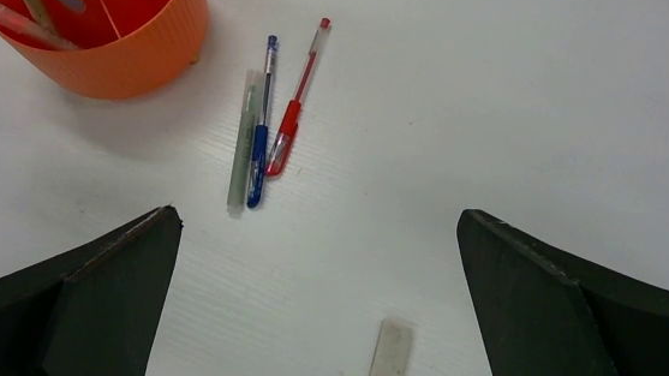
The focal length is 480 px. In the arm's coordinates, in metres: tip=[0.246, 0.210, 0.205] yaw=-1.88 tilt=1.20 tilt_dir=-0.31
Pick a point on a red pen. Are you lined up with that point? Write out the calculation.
Red pen: pixel (284, 143)
Where the gripper would land, going straight down: (316, 277)
Error right in the picture ~ -0.026 m
Error up in the picture ~ 0.101 m
Picture right, in the arm's axes = (cos(yaw), sin(yaw)) = (cos(-1.88), sin(-1.88)) = (-0.304, -0.953)
Picture up, in the arm's axes = (-sin(yaw), cos(yaw)) = (0.953, -0.304)
Move = error right * picture right + error up * picture up = -0.026 * (-0.304, -0.953) + 0.101 * (0.953, -0.304) = (0.104, -0.006) m
New position = tip + move = (0.246, 0.210) + (0.104, -0.006) = (0.350, 0.204) m
Length of the move = sqrt(0.104**2 + (-0.006)**2) = 0.104 m
Lined up (within 0.02 m)? 0.104 >= 0.02, so no
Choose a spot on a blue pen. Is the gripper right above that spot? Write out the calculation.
Blue pen: pixel (262, 130)
Where the gripper would land, going straight down: (316, 277)
Error right in the picture ~ -0.043 m
Error up in the picture ~ 0.111 m
Picture right, in the arm's axes = (cos(yaw), sin(yaw)) = (cos(-1.88), sin(-1.88)) = (-0.304, -0.953)
Picture up, in the arm's axes = (-sin(yaw), cos(yaw)) = (0.953, -0.304)
Move = error right * picture right + error up * picture up = -0.043 * (-0.304, -0.953) + 0.111 * (0.953, -0.304) = (0.119, 0.007) m
New position = tip + move = (0.246, 0.210) + (0.119, 0.007) = (0.365, 0.217) m
Length of the move = sqrt(0.119**2 + 0.007**2) = 0.119 m
Lined up (within 0.02 m)? 0.119 >= 0.02, so no
